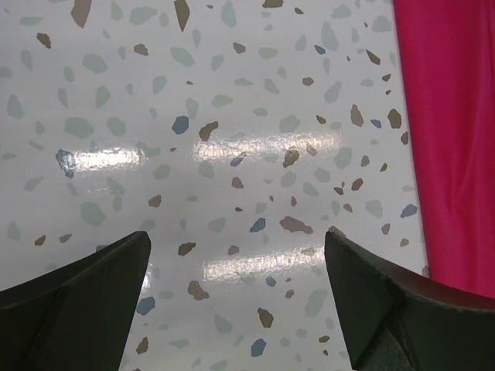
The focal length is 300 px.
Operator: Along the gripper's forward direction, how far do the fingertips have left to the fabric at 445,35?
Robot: 222 millimetres
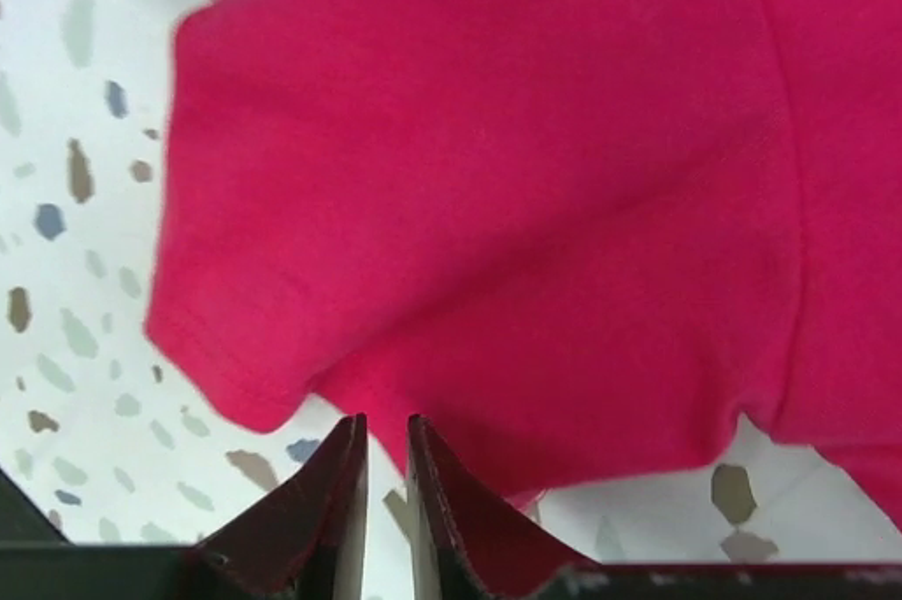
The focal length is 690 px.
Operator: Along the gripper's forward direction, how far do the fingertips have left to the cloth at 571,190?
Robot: 20 millimetres
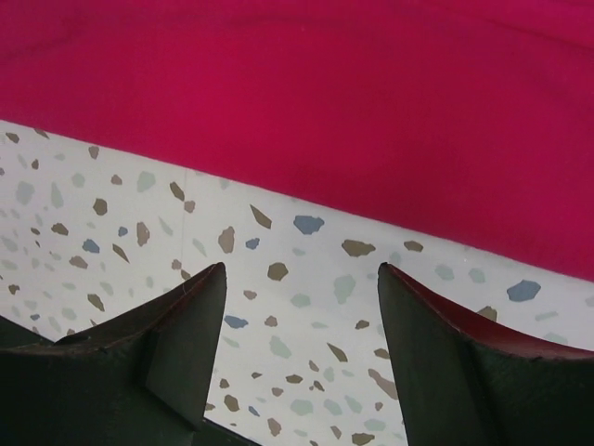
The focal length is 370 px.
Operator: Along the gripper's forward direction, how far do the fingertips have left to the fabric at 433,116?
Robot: 67 millimetres
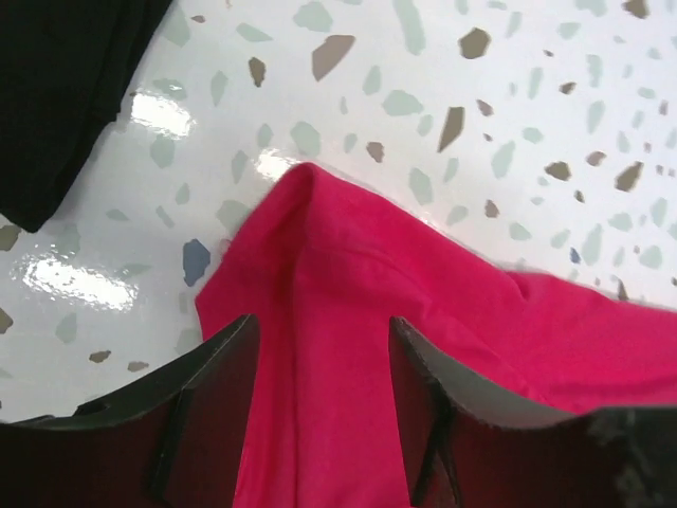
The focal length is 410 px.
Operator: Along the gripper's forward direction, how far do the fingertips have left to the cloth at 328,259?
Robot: 48 millimetres
